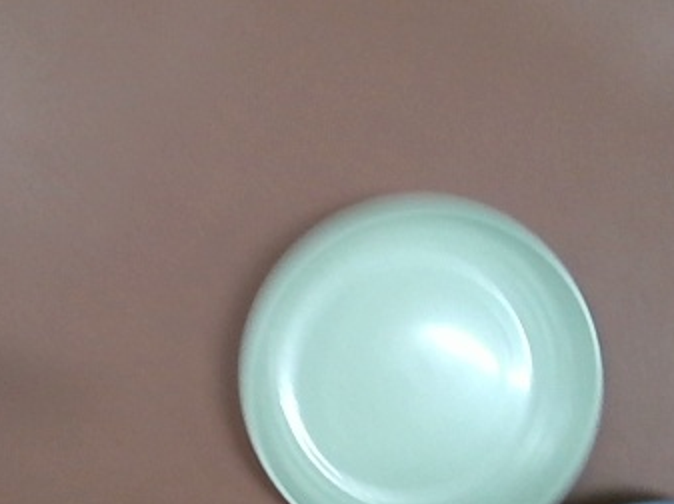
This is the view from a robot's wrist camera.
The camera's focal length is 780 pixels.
Checking: how far is the surface at (453, 359) from my camera right now?
(A) 448mm
(B) 312mm
Answer:
A
Give me the range from the camera to the surface at (641, 209).
(A) 475mm
(B) 227mm
(C) 108mm
(D) 995mm
Answer:
A
is the surface at (87, 59) closer than 190mm to the camera
(A) No
(B) Yes
Answer:
A
For this image, determine the depth of the surface at (449, 435).
(A) 160mm
(B) 267mm
(C) 446mm
Answer:
C
In this picture, how far from the camera is the surface at (75, 405)?
(A) 424mm
(B) 223mm
Answer:
A
What's the camera depth reading for the surface at (567, 61)?
(A) 473mm
(B) 1295mm
(C) 2144mm
(D) 783mm
Answer:
A
Is the camera more than 700mm away from the surface at (649, 313)?
(A) No
(B) Yes
Answer:
A
